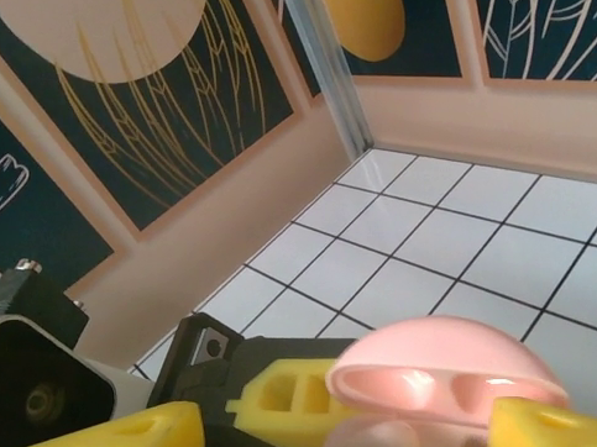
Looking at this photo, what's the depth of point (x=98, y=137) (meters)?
0.636 m
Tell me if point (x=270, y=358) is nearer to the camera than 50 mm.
no
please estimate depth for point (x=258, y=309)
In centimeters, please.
63.5 cm
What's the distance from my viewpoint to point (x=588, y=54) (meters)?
0.511 m
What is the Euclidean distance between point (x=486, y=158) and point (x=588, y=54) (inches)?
8.0 in
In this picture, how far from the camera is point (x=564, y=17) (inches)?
20.0 in
